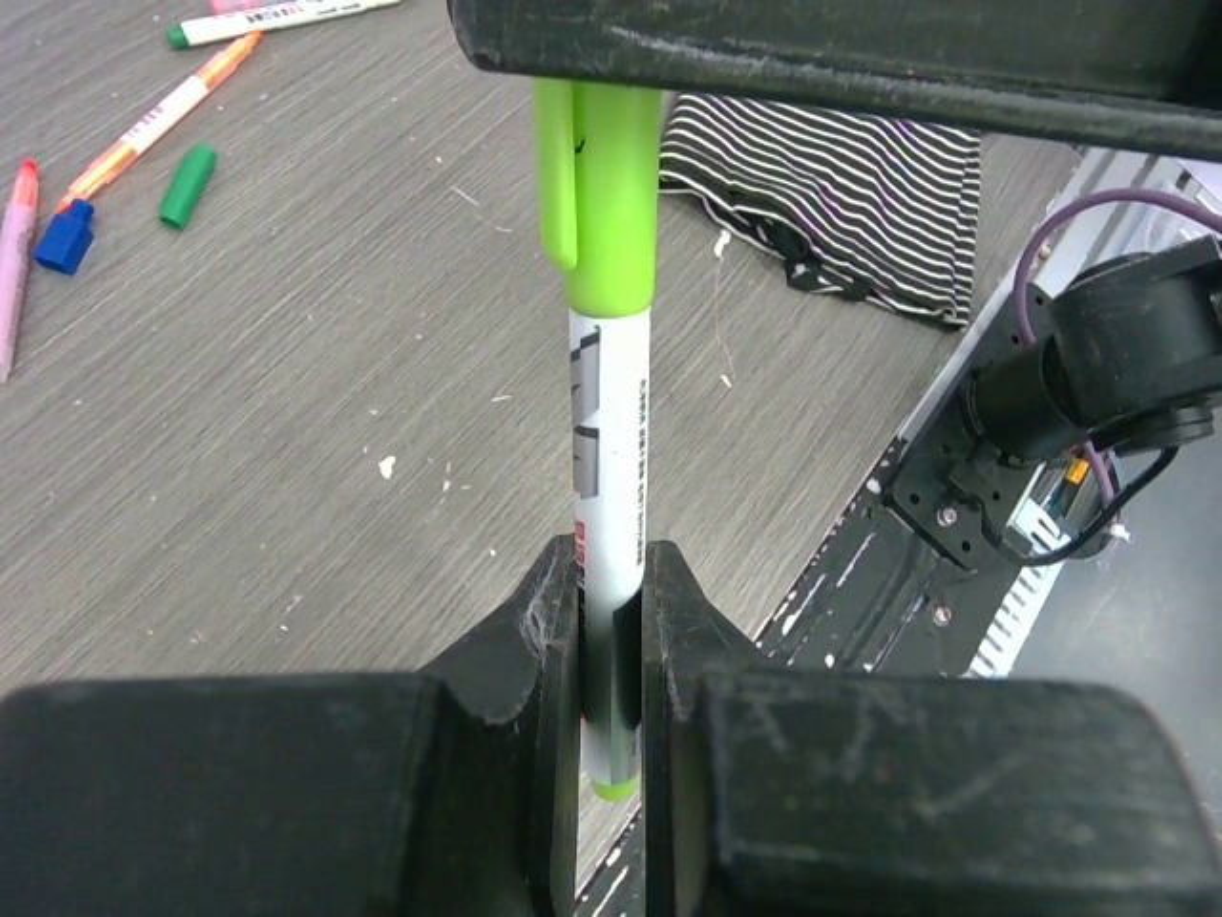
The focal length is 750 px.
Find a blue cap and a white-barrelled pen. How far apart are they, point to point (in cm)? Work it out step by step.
Blue cap: pixel (67, 234), depth ≈ 32.2 cm
White-barrelled pen: pixel (611, 480), depth ≈ 10.3 cm
Offset across the image ≈ 25.8 cm
Depth offset = 32.2 - 10.3 = 21.9 cm
Distance = √(offset across the image² + depth offset²) = √(25.8² + 21.9²) = 33.8 cm
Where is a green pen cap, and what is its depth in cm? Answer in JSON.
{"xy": [596, 201], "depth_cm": 8.5}
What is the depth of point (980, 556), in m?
0.423
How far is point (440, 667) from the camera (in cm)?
8.3
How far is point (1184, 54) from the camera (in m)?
0.070
